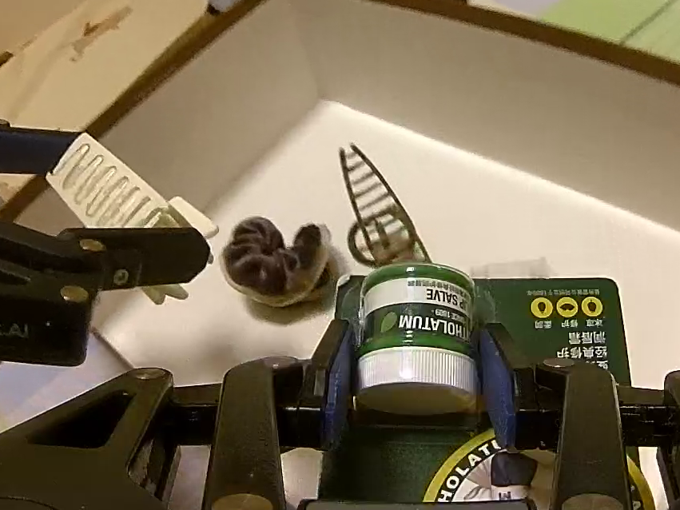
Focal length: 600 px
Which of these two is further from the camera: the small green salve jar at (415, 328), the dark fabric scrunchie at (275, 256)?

the dark fabric scrunchie

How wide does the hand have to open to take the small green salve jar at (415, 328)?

2.6 centimeters

